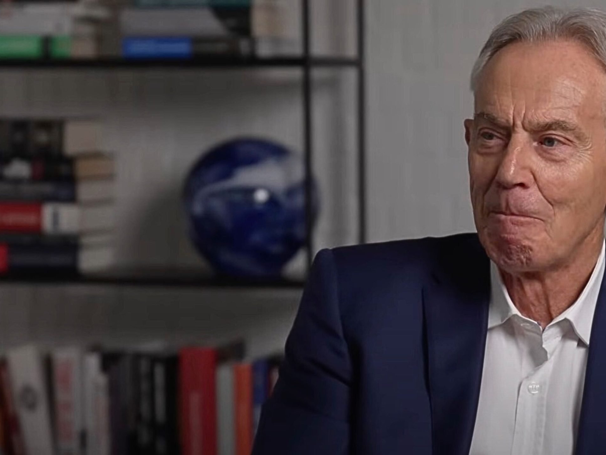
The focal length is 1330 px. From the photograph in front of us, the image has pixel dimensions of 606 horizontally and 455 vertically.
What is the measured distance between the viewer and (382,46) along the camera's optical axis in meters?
2.80

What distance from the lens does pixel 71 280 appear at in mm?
2757

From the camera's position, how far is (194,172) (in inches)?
106

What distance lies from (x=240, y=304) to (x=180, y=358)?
0.81ft

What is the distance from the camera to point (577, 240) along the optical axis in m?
1.66

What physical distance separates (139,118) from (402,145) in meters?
0.61

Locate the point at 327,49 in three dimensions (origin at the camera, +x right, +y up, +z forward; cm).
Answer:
(5, 38, 284)

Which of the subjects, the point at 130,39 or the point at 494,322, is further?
the point at 130,39

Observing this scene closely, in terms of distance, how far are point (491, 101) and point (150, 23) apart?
1.22 meters

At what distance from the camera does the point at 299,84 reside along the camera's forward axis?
2.88m

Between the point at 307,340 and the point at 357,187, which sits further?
the point at 357,187

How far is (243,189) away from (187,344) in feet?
1.44

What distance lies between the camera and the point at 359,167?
9.09 feet

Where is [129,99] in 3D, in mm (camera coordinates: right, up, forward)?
(-390, 288, 2989)

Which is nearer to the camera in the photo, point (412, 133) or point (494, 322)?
point (494, 322)

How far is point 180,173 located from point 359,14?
548 millimetres

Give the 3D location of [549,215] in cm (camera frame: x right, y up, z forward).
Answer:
(30, 2, 161)

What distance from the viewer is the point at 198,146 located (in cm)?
294

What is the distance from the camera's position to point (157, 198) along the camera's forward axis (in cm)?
299

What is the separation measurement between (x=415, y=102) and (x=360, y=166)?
0.60 feet

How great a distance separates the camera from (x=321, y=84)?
2830 mm
